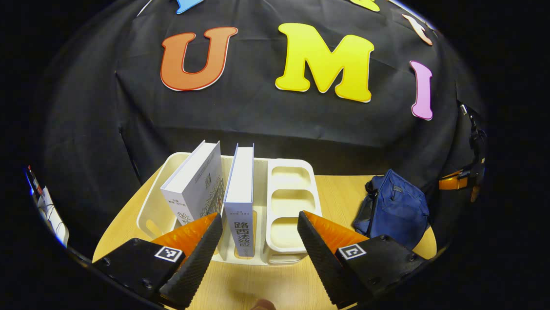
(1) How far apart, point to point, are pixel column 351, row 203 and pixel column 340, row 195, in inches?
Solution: 2.1 in
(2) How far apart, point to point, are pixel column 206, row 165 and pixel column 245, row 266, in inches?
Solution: 9.6 in
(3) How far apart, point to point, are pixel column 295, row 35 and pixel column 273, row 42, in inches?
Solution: 2.9 in
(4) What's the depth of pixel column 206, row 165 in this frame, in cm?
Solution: 20.4 cm
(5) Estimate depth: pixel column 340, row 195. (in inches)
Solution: 18.5 in
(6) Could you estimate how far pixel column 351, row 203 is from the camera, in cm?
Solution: 43.4 cm
